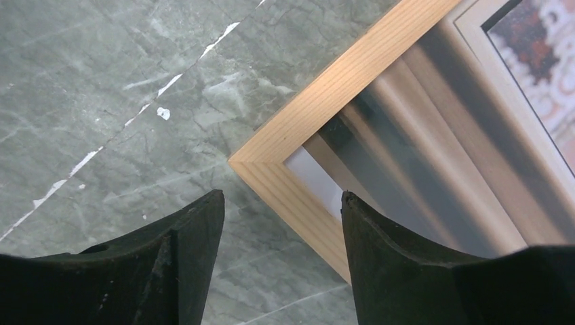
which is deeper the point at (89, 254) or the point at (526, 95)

The point at (526, 95)

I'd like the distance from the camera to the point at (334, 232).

Roughly 0.164 meters

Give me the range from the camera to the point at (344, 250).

Roughly 0.168 meters

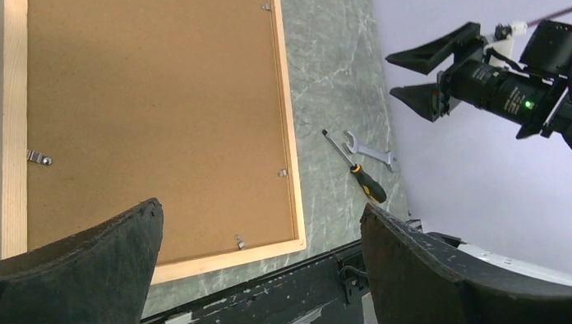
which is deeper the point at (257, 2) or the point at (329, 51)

The point at (329, 51)

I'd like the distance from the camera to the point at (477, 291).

Roughly 0.064 meters

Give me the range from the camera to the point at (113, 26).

Roughly 0.337 meters

